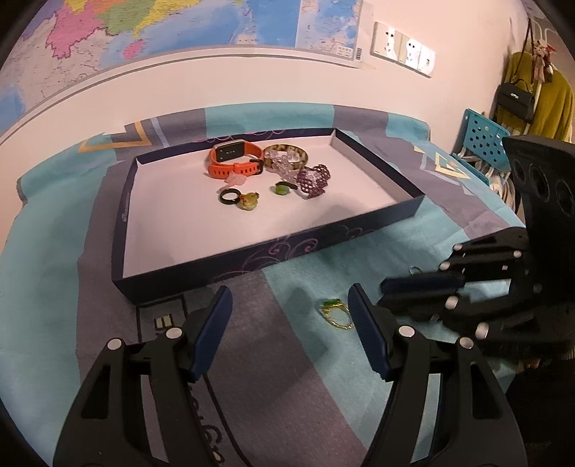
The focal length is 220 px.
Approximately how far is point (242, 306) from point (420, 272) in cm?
15.9

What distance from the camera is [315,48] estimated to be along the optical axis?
30.5 centimetres

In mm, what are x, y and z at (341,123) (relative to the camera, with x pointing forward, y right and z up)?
(423, 111, 231)

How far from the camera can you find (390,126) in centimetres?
47.8

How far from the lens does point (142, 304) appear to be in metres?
0.127

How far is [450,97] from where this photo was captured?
0.502m

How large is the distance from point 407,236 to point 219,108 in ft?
1.122

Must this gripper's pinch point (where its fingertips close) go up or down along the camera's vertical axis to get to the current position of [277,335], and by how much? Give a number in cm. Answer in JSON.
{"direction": "down", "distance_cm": 3.2}

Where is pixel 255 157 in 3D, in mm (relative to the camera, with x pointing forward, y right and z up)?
(275, -44, 97)

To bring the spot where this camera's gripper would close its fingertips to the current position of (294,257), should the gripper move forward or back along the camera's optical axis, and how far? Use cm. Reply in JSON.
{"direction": "forward", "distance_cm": 4.3}

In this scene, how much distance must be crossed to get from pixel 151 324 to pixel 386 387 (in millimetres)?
162

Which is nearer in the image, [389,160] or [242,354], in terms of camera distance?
[242,354]

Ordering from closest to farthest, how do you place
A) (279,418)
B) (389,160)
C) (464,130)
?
(279,418), (389,160), (464,130)

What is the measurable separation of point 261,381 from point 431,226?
240 mm

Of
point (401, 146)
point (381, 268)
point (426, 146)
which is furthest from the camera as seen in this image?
point (426, 146)

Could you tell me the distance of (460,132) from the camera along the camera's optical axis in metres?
0.650

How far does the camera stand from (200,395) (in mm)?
95

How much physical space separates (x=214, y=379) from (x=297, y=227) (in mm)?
142

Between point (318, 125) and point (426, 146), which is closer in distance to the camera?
point (318, 125)

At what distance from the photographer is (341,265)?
176mm

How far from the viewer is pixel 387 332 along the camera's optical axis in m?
0.074

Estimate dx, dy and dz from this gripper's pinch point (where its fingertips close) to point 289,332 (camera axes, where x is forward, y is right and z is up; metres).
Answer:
(0.003, 0.000, -0.031)

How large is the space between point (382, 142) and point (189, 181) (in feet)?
1.157

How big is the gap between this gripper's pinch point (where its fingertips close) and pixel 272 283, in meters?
0.030

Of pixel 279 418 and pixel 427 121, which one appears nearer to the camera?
pixel 279 418

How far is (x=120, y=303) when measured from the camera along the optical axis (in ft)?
0.404

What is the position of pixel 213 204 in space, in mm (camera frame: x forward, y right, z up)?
(207, -75, 27)
